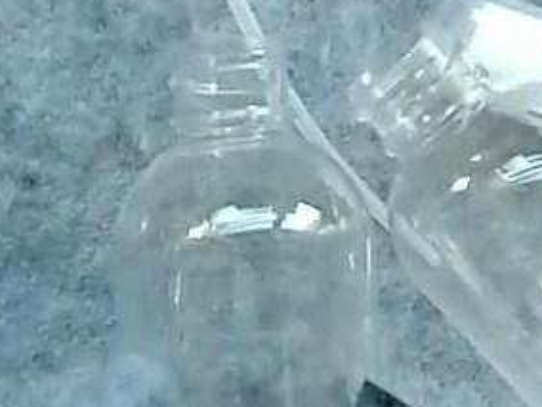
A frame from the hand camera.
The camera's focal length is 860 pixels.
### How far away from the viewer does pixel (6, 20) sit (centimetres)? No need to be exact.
13 cm.

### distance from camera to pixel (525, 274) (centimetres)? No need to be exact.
Its depth is about 15 cm.

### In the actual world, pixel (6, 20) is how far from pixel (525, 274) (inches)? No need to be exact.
Somewhere around 4 in.

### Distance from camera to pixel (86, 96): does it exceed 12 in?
No.

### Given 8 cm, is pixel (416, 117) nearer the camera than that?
No.

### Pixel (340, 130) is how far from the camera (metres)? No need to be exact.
Somewhere near 0.14 m.

